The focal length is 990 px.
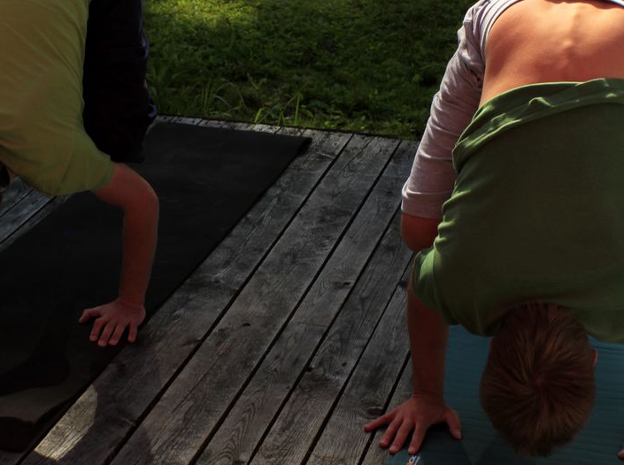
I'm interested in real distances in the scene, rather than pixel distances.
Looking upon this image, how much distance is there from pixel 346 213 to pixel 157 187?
64cm

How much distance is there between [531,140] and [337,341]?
3.58 ft

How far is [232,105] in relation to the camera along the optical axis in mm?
4241

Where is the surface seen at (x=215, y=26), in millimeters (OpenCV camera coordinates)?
(-485, -1034, 4974)

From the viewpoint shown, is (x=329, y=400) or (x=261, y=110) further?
(x=261, y=110)

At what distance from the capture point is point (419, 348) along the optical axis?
207cm

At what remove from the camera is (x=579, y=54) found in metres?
1.64

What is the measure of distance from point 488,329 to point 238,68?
3068 millimetres

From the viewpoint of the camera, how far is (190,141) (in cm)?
363

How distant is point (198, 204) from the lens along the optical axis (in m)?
3.20

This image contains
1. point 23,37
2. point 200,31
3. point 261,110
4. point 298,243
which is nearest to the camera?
point 23,37

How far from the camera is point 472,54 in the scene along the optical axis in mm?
1859

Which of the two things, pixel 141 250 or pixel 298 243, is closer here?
pixel 141 250

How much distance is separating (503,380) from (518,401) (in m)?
0.04

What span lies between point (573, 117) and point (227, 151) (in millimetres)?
2098

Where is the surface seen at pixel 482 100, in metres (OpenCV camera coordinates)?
(0.30, -0.23, 1.73)

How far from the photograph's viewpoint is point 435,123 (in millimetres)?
1948

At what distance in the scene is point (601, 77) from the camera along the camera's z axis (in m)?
1.61

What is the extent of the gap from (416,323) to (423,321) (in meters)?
0.02

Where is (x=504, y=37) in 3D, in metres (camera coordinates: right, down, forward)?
(0.34, -0.35, 1.74)

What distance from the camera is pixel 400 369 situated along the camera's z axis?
7.93 ft

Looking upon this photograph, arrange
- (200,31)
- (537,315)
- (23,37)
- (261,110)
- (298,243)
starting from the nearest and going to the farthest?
(537,315), (23,37), (298,243), (261,110), (200,31)

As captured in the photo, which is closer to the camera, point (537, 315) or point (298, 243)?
point (537, 315)
